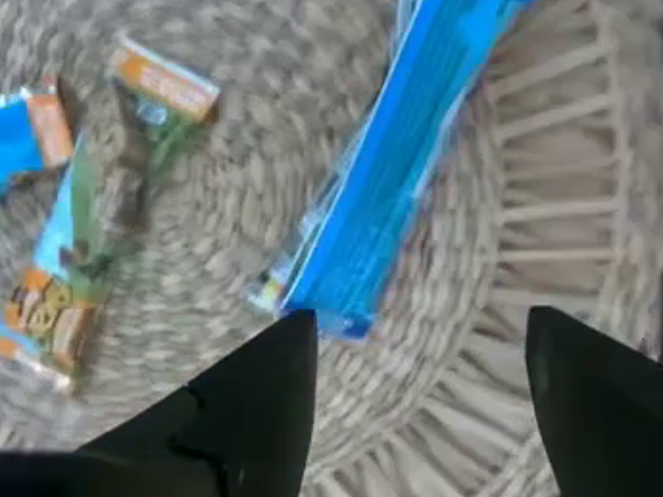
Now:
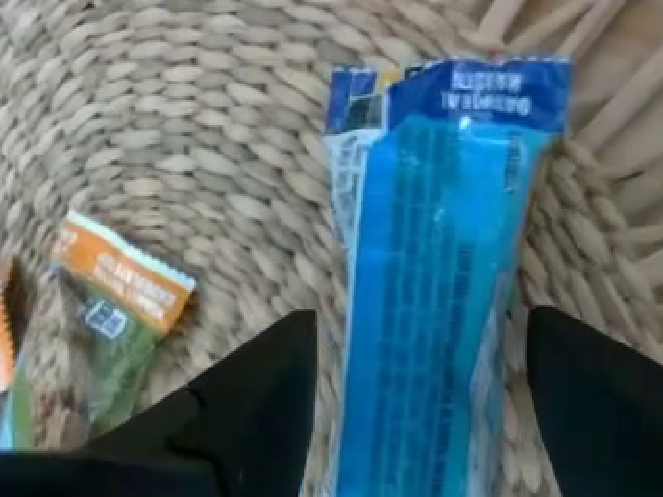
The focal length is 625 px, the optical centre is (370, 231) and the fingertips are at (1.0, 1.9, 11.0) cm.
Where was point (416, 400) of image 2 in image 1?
[400, 150]
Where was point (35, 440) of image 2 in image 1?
[96, 191]
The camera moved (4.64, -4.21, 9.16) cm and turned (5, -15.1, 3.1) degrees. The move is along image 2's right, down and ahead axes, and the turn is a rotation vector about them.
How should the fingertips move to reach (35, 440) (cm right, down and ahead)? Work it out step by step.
In image 1: (96, 191)
Lens distortion: small
Without the rotation = (96, 191) rotated by (-5, 15.1, -3.1) degrees = (276, 256)
Shift in x = 276 − 35 = 241 px
Pixels from centre = 276 − 370 = -94 px
Depth = (focal length × move right − pixels from centre × move ahead) ÷ shift = (625 × 4.64 − (-94) × 9.16) ÷ 241 = (2900 − (-861.04)) ÷ 241 = 3761.04 ÷ 241 = 15.6 cm
Right of the camera ≈ -8.5 cm
Down from the camera ≈ 5.3 cm
Offset = (right, down, depth) − fingertips = (-8.5, 5.3, 15.6) − (1.0, 1.9, 11.0) = (-9.5, 3.4, 4.6) cm
Between the fingers? no
